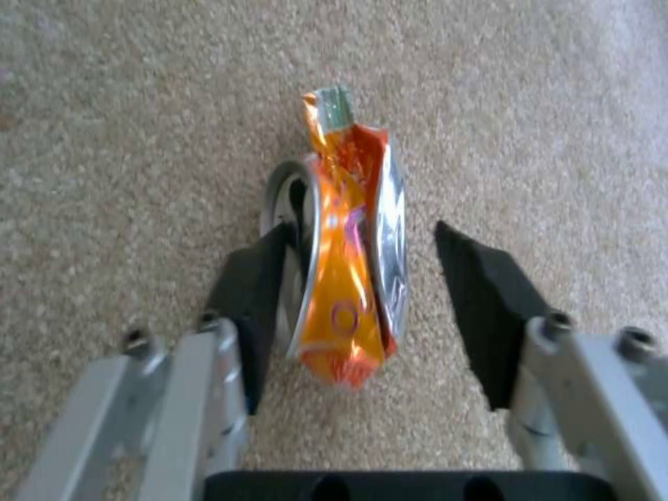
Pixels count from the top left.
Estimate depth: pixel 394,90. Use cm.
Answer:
roughly 20 centimeters
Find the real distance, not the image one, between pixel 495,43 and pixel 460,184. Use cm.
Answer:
roughly 10 centimeters
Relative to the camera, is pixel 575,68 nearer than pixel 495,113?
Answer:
nope
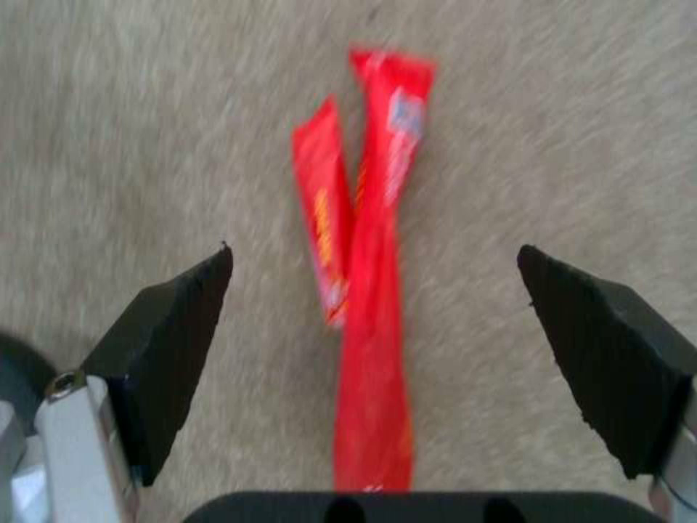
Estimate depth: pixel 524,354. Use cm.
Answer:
roughly 21 centimeters
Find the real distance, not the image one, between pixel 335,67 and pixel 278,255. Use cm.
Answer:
roughly 11 centimeters
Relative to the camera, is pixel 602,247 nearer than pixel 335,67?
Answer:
yep
